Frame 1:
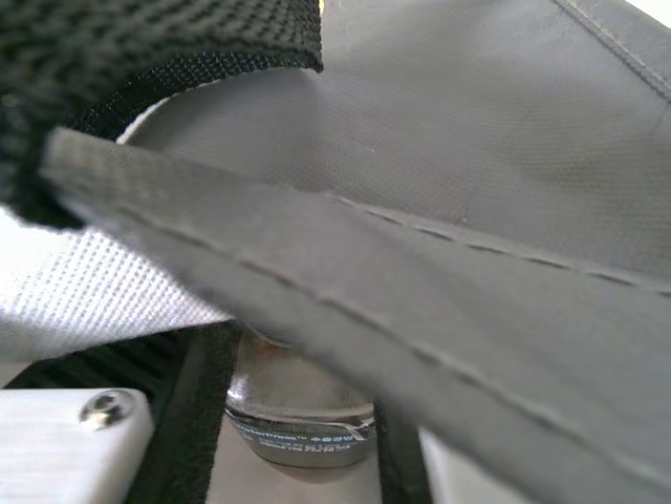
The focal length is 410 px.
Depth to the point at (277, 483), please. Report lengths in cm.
The camera depth at the point at (277, 483) is 22.1 cm.

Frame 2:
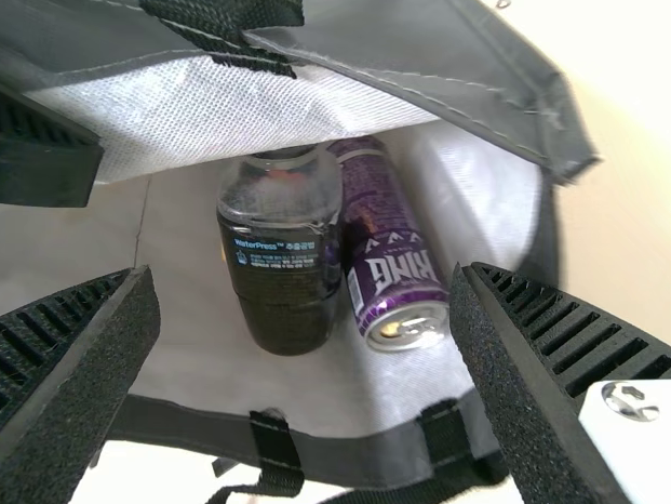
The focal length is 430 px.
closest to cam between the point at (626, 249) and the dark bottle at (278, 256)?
Comparing how far the point at (626, 249) and the dark bottle at (278, 256) are from the camera, the nearer is the dark bottle at (278, 256).

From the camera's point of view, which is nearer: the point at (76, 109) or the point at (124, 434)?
Comparing the point at (76, 109) with the point at (124, 434), the nearer to the camera is the point at (76, 109).

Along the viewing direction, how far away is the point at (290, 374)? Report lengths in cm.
The point at (290, 374) has a depth from the camera of 27.4 cm.

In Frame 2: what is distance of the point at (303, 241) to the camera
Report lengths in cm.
The range from the camera to the point at (303, 241) is 20.8 cm.

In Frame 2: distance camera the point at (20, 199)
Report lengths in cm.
Looking through the camera, the point at (20, 199) is about 12.1 cm away.

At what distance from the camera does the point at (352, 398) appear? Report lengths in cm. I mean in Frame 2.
The point at (352, 398) lies at roughly 27.1 cm from the camera.

